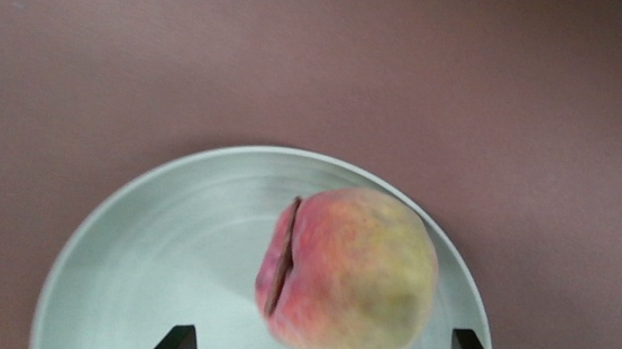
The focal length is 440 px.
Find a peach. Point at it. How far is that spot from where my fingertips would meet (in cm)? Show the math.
Where the fingertips would meet: at (327, 338), depth ≈ 16.4 cm
Peach: at (347, 274), depth ≈ 15.8 cm
Ahead = object depth - fingertip depth = 15.8 - 16.4 = -0.6 cm
Right of the fingertips ≈ 0.8 cm
Down from the fingertips ≈ -2.6 cm
Straight-line distance = sqrt(ahead^2 + right^2 + down^2) = sqrt((-0.6)^2 + 0.8^2 + (-2.6)^2) = 2.8 cm
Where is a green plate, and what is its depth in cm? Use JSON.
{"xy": [163, 246], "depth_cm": 22.5}
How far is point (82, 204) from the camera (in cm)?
23.2
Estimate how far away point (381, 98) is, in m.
0.228
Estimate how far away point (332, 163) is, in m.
0.206
